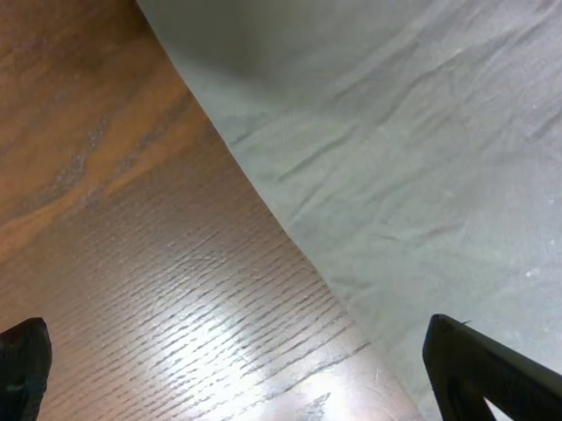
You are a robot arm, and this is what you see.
left/right + up/down from the gripper axis to the grey cloth at 410,112
A rough figure will do. Reply in plain English. Answer: 88 mm to the right and 36 mm up in the tool frame.
How far must the jaws travel forward to reach the level of the grey cloth at 410,112? A rough figure will do. Reply in plain English. Answer: I'd say 123 mm.
